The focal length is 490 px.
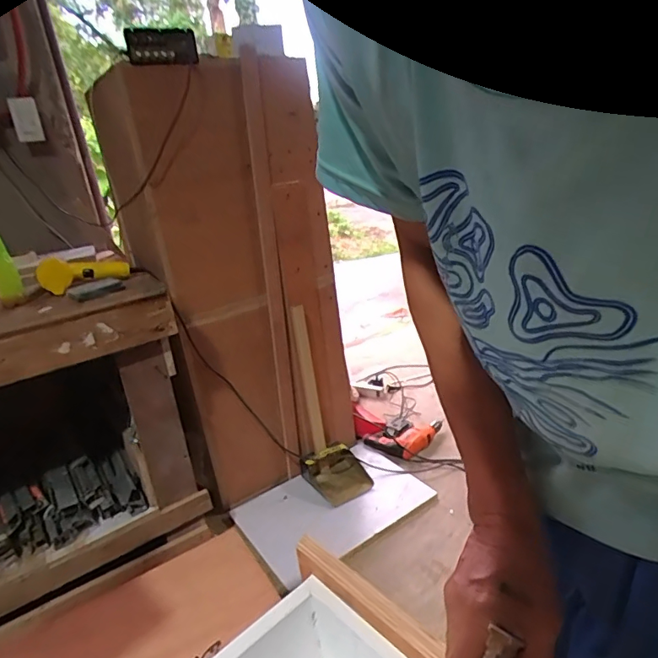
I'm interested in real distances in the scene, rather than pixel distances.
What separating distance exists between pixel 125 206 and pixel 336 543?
1056 mm

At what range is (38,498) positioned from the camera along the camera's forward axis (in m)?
1.240

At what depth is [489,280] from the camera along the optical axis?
0.856 feet

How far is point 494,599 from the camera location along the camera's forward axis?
13.75 inches

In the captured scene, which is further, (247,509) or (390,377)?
(390,377)

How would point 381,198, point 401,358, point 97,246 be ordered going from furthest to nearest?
1. point 401,358
2. point 97,246
3. point 381,198

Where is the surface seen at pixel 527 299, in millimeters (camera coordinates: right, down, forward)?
(96, -14, 236)

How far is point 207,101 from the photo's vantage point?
3.970 ft

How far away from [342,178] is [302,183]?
1.050 m

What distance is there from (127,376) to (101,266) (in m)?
0.267

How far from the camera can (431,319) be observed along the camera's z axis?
1.418 feet

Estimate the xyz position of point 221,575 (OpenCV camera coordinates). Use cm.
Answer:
(-17.7, 40.5, 80.3)

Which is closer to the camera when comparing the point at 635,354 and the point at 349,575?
the point at 635,354

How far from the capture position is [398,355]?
240.2cm

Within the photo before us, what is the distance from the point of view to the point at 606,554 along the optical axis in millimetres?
375

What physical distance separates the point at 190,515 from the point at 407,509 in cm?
62.9

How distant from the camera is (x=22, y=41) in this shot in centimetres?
115.9

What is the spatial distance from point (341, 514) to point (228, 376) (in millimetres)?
547

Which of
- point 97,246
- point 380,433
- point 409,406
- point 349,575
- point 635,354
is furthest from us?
point 409,406

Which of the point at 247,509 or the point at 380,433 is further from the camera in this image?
the point at 380,433

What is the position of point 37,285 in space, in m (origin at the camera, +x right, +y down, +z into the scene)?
(-0.699, -0.104, 1.172)

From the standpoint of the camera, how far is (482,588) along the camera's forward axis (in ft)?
1.172

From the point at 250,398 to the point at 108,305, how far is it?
26.96 inches
